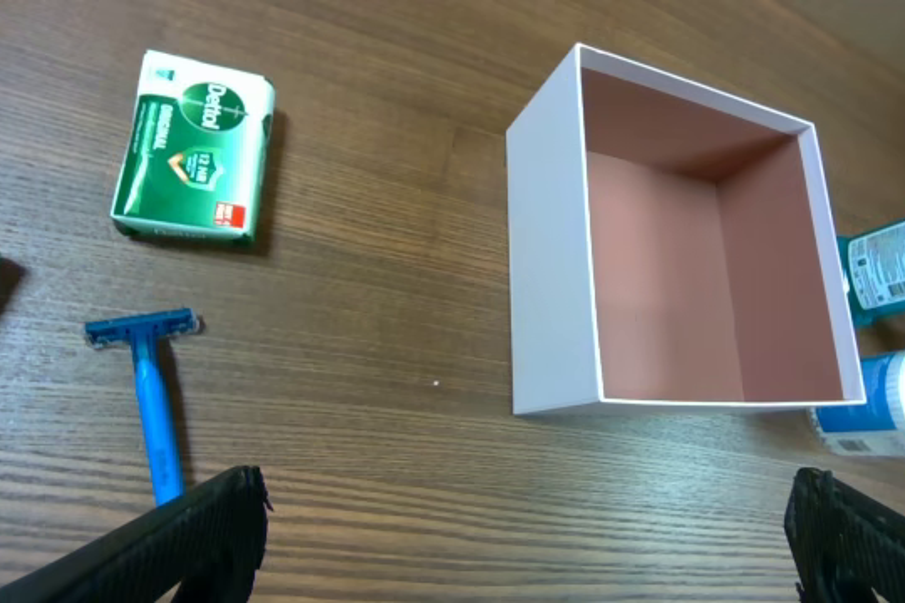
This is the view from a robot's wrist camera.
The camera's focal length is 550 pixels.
If this photo were printed on thin paper and viewed from the back against a light, which side would the green box at pixel (186,193) be on, left or right?
Right.
After a pan to centre the green box at pixel (186,193) that stops halfway, on which side of centre does the green box at pixel (186,193) remain, left or right?
Left.
